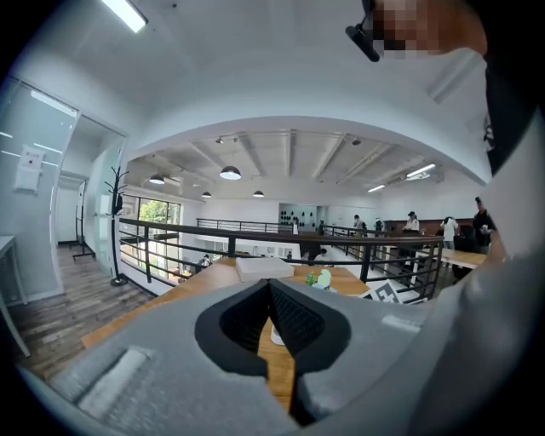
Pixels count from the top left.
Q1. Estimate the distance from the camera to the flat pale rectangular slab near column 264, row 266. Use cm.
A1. 76 centimetres

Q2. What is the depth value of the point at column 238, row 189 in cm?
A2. 743 centimetres

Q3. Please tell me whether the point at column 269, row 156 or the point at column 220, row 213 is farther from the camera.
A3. the point at column 220, row 213

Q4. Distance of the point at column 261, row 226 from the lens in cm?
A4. 768 centimetres

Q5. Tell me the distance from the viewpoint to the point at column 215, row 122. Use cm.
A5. 124 centimetres

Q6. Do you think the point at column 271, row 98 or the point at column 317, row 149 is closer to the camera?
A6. the point at column 271, row 98

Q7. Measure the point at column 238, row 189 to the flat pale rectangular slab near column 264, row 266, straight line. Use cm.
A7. 722 centimetres

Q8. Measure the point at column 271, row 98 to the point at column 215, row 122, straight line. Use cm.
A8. 71 centimetres

